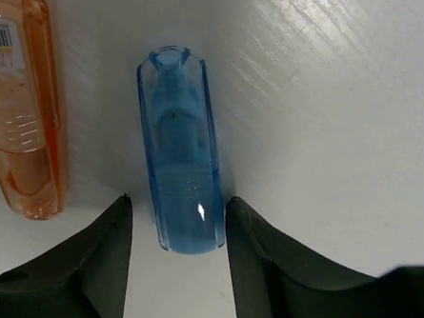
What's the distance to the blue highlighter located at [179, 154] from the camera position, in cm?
Around 12 cm
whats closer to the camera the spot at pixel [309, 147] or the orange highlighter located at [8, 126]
The orange highlighter located at [8, 126]
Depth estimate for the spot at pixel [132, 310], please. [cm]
Around 20 cm
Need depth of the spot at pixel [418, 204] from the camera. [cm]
Around 16 cm
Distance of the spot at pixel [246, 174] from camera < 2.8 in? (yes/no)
No
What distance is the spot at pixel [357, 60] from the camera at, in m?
Around 0.12 m
